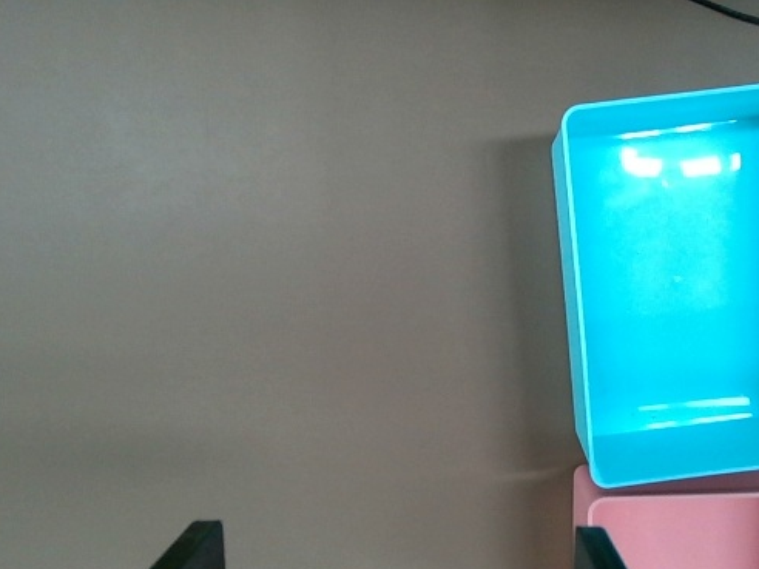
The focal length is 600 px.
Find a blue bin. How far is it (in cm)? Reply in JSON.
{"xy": [711, 204], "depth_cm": 57.9}
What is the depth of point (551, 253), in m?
0.584
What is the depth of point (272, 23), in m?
0.551
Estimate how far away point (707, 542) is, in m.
0.624
